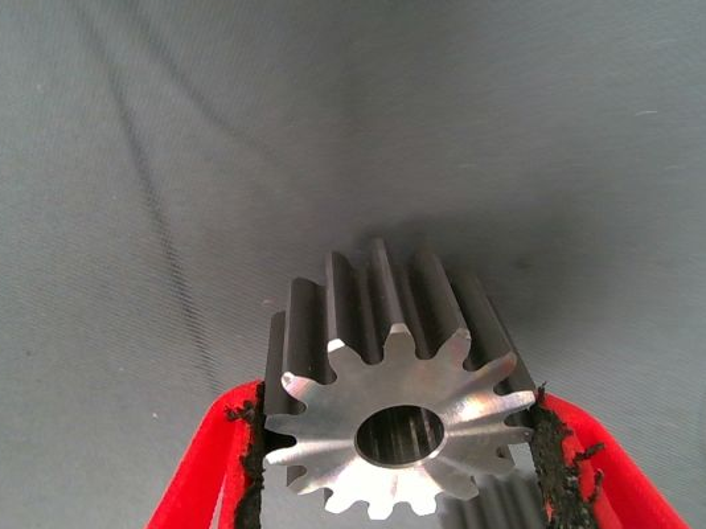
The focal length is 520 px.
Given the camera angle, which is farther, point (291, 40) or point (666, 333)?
point (666, 333)

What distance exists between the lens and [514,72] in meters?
0.10

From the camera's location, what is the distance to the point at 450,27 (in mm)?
94

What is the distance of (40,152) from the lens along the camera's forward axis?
0.331 feet

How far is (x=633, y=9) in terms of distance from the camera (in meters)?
0.10

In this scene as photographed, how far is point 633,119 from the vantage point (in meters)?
0.10

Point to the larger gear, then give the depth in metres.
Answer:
(393, 394), 0.082 metres

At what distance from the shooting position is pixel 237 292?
121 mm

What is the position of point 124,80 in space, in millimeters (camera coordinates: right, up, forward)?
(-42, 34, 95)

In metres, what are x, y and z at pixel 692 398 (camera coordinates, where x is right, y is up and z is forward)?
(0.099, -0.039, 0.149)

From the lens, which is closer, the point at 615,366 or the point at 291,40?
the point at 291,40

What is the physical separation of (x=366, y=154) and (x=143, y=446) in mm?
108

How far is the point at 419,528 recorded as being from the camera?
177mm

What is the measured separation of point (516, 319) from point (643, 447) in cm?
7.2

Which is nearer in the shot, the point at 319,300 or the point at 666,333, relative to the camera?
the point at 319,300

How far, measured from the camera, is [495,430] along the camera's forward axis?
0.287 feet

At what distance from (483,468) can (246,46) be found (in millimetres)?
87

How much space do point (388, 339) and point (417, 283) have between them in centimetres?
2.2
